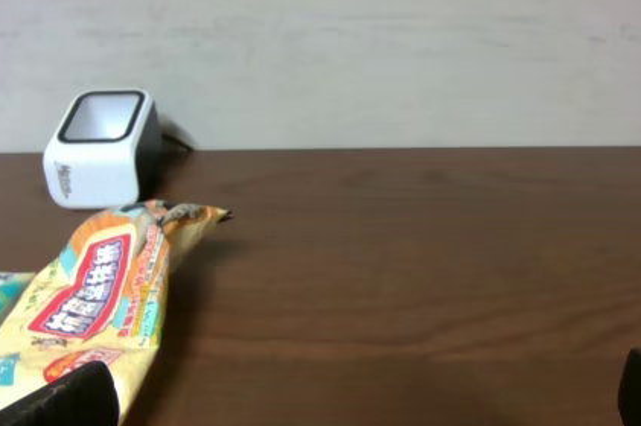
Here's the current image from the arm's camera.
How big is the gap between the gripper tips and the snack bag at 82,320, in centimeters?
about 26.8 cm
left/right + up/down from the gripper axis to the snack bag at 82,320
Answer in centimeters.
left: 17.0 cm, down: 10.9 cm
